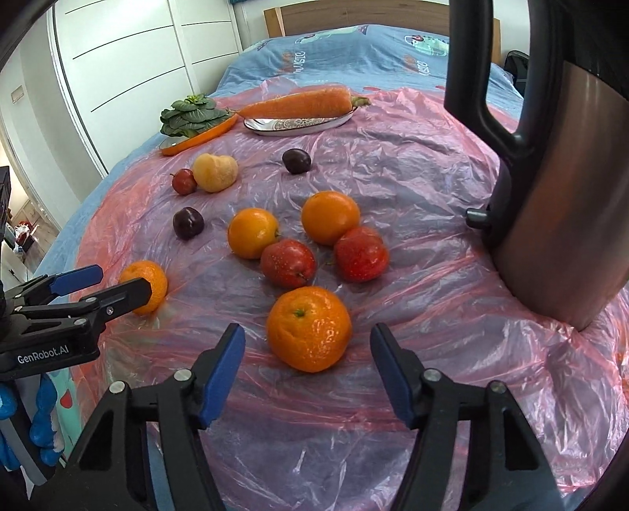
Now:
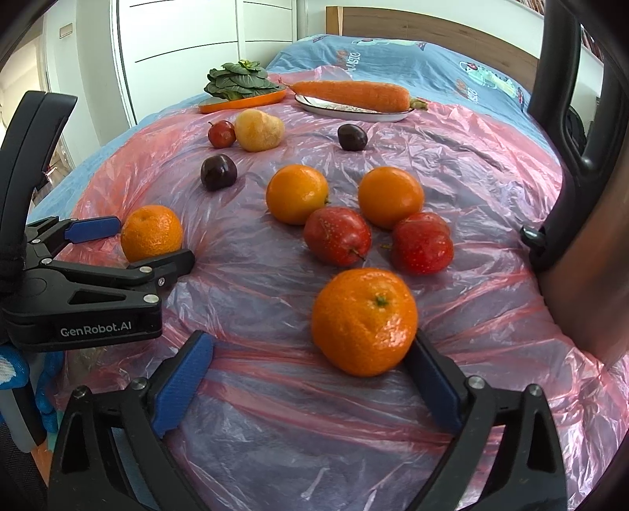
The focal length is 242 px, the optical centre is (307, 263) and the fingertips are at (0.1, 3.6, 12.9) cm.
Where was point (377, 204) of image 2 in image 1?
[318, 228]
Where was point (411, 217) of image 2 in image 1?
[346, 235]
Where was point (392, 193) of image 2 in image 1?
[328, 216]
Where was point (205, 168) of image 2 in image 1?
[175, 221]
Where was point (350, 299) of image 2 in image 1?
[279, 316]
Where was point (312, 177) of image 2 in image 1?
[260, 218]
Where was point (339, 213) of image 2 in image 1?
[283, 246]
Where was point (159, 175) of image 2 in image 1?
[138, 231]
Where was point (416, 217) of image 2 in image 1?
[350, 233]
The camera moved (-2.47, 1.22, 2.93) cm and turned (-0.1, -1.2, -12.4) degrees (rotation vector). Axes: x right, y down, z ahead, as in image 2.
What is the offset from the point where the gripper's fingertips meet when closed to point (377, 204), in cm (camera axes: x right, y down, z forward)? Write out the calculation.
Match in image 1: (318, 228)
Lens distortion: small
Corrected for the turn = (318, 228) rotated by (0.1, 1.2, 12.4) degrees = (330, 231)
Shift in x = 330 - 377 = -47 px
Pixels from centre = 330 - 307 = 23 px
Depth = (focal length * move right - pixels from centre * move ahead) / shift = (242 * (-2.47) - 23 * 2.93) / (-47) = (-597.74 - 67.39) / (-47) = -665.13 / (-47) = 14.2 cm
Right of the camera: about 4.3 cm
Down from the camera: about -3.6 cm
From the fingertips = (right, down, depth) - fingertips = (4.3, -3.6, 14.2) - (0.1, 3.6, 12.9) = (4.2, -7.2, 1.3) cm
Between the fingers? no
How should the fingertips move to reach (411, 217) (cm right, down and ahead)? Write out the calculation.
Match in image 1: (346, 235)
Lens distortion: too large to triangulate
Depth by eye: about 11.8 cm
Right of the camera: about 5.5 cm
Down from the camera: about -2.4 cm
From the fingertips = (right, down, depth) - fingertips = (5.5, -2.4, 11.8) - (0.1, 3.6, 12.9) = (5.4, -6.0, -1.1) cm
Between the fingers? no
